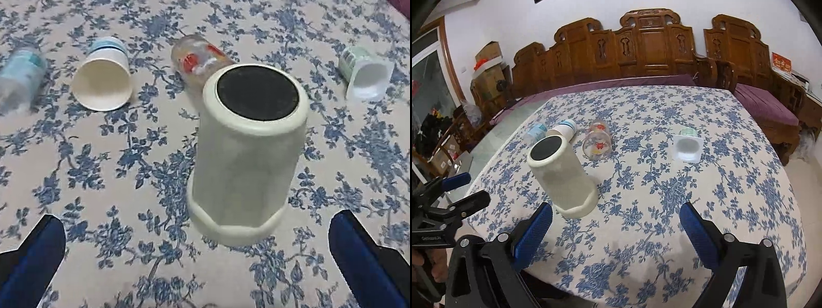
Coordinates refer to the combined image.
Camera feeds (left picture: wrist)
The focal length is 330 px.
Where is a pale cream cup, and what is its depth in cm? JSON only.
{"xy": [247, 156], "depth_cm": 19.8}
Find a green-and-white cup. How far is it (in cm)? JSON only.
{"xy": [365, 75], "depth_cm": 39.2}
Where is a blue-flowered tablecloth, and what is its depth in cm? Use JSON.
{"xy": [103, 177], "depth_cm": 31.7}
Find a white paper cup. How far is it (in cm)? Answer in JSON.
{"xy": [103, 81], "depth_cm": 36.5}
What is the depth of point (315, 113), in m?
0.388
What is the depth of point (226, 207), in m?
0.239
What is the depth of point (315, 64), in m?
0.465
